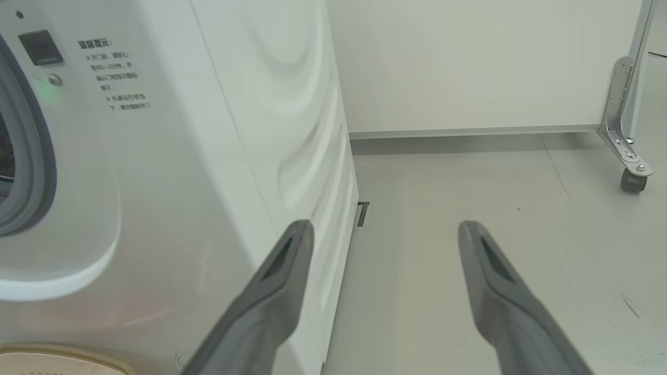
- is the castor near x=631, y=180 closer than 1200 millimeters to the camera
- Yep.
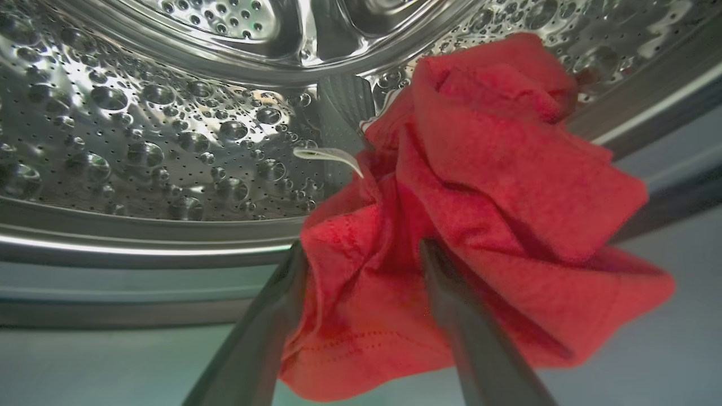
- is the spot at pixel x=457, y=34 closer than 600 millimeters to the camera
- Yep.
